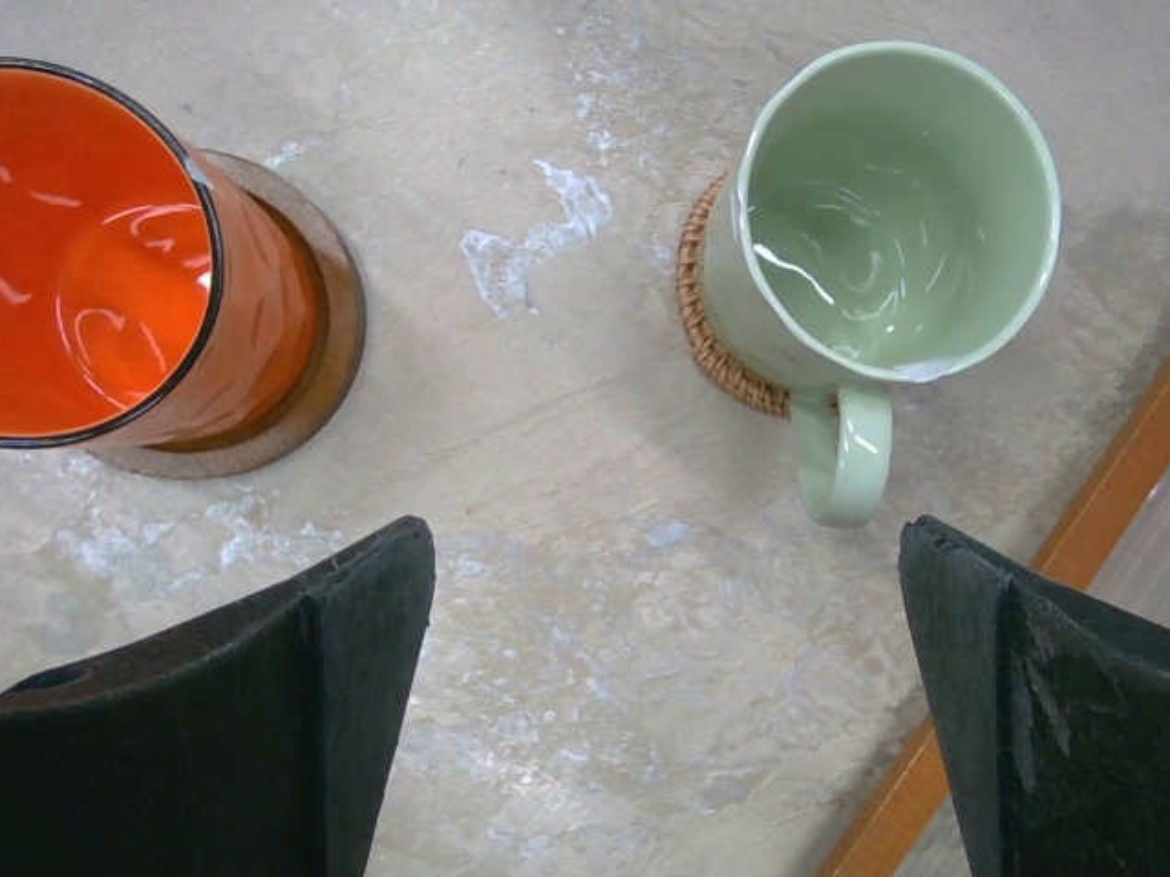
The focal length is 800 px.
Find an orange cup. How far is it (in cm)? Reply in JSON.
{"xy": [103, 287], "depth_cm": 25.0}
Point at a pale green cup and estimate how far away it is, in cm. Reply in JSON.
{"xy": [883, 220], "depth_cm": 27.8}
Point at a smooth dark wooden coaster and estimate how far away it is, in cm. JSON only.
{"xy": [236, 452], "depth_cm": 26.3}
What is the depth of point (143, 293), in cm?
25.4
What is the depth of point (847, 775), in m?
0.298
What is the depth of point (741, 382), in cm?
28.8
